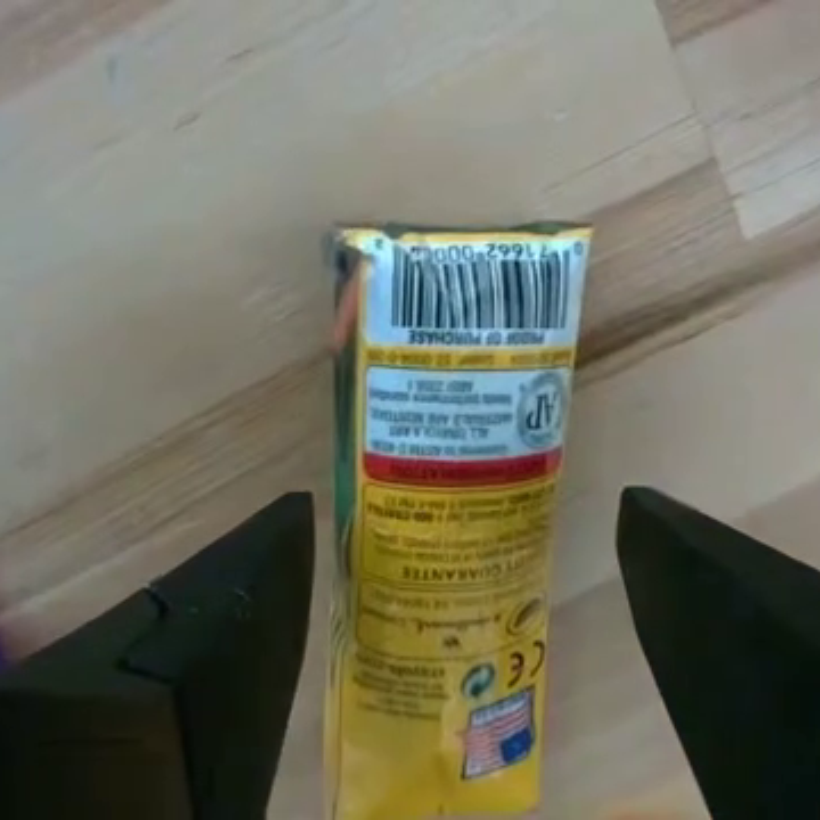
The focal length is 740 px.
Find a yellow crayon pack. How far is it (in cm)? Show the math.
Position in the image: (445, 502)
Edge pixels: (335, 520), (551, 522)
Span in the image = √((551 − 335)² + (522 − 520)²) = 216 px
Actual span ≈ 3.2 cm
Depth = focal length × actual span / span in the image = 740 × 3.2 / 216 = 11.0 cm
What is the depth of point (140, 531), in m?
0.130
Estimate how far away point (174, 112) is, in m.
0.115
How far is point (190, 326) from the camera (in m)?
0.123
